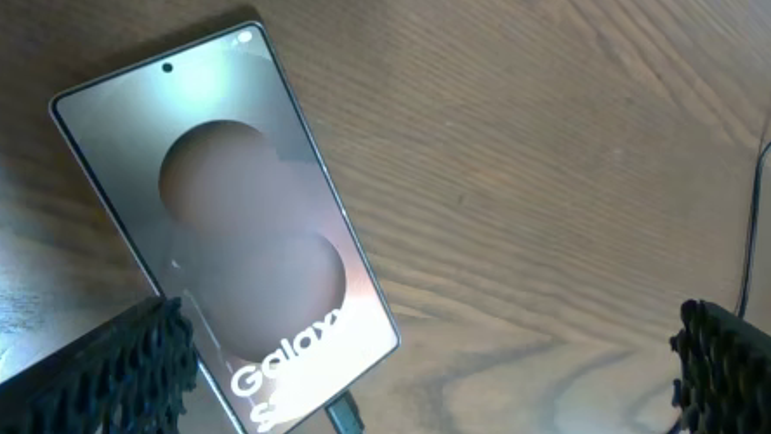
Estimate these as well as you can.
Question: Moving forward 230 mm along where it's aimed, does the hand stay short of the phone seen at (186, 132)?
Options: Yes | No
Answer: No

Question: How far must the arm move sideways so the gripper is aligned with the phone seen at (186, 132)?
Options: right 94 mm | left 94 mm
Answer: left 94 mm

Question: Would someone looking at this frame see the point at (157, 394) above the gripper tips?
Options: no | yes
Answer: no

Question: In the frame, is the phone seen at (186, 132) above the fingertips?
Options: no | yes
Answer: yes

